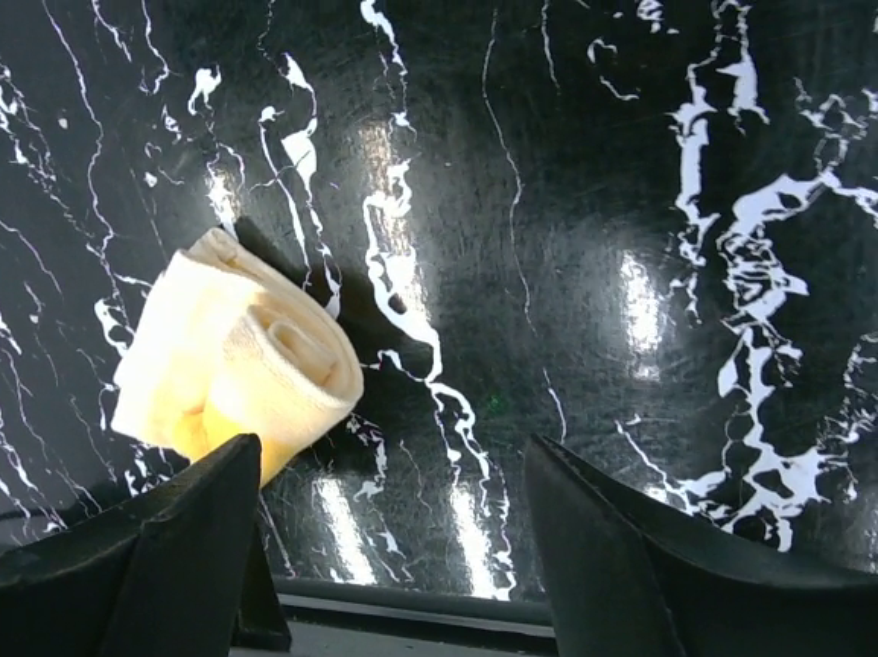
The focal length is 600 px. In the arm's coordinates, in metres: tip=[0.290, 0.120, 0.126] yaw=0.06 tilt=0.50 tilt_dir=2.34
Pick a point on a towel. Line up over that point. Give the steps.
Towel: at (233, 353)
Spot straight below the gripper: (488, 290)
Offset right in the picture ≈ -0.096 m
Offset up in the picture ≈ -0.022 m
Picture right, in the arm's axes = (cos(yaw), sin(yaw)) = (cos(0.06), sin(0.06)) = (0.998, 0.060)
Picture up, in the arm's axes = (-sin(yaw), cos(yaw)) = (-0.060, 0.998)
Move = offset right × picture right + offset up × picture up = -0.096 × (0.998, 0.060) + (-0.022) × (-0.060, 0.998) = (-0.094, -0.028) m
Goal = tip + move = (0.290, 0.120) + (-0.094, -0.028) = (0.196, 0.092) m
Length of the move = √((-0.094)² + (-0.028)²) = 0.098 m
Lined up already (within 0.02 m)? 0.098 ≥ 0.02, so no
